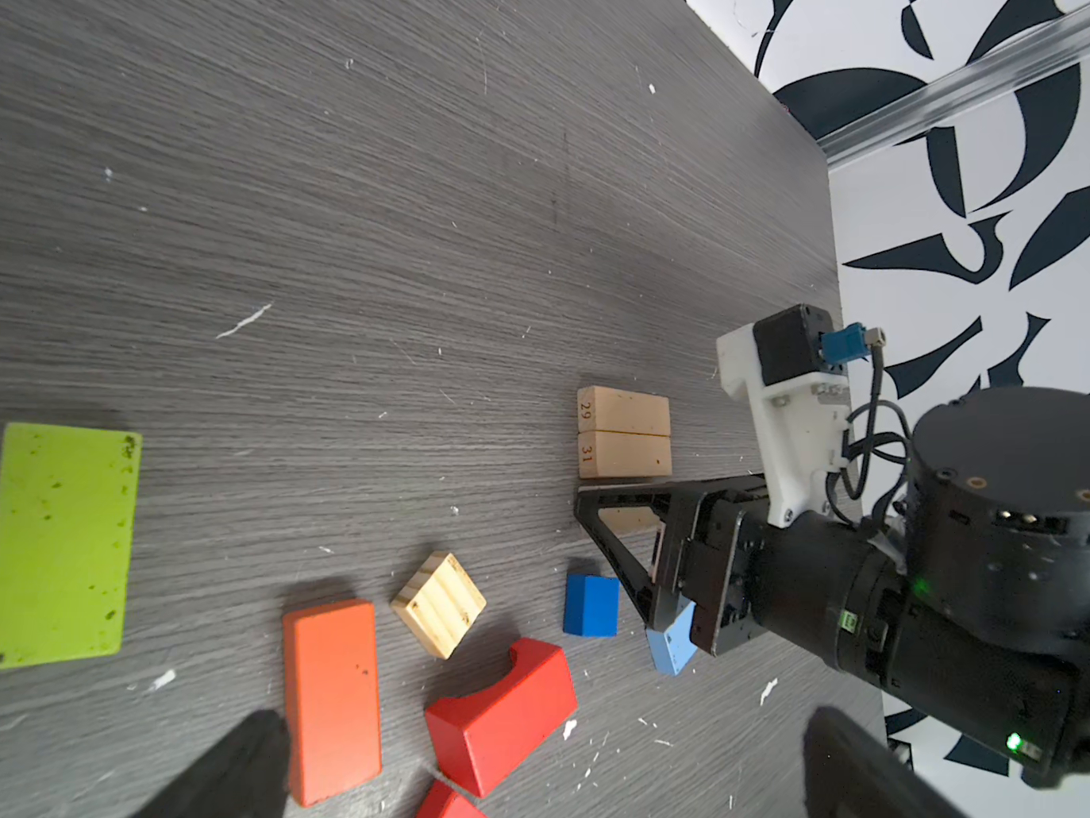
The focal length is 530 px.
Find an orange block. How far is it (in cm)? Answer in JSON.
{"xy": [332, 632], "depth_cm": 19.2}
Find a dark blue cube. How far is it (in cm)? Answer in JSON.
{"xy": [591, 609], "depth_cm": 28.6}
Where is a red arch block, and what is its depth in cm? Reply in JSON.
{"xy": [491, 725], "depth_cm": 21.7}
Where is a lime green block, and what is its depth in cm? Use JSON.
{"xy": [67, 480], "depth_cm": 14.9}
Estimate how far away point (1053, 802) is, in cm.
56.7
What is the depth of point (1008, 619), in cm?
15.0
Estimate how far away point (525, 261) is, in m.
0.300
